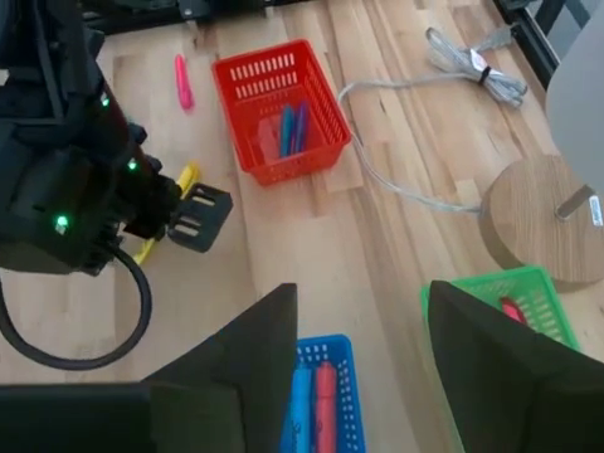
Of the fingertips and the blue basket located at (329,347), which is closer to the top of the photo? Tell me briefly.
The fingertips are nearer the top of the photo than the blue basket located at (329,347).
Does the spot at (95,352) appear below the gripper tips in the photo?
Yes.
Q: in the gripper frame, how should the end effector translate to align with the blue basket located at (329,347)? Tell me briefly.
0.4 in to the left and 6.1 in down, roughly.
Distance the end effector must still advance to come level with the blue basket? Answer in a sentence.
That'd be 7.3 in.
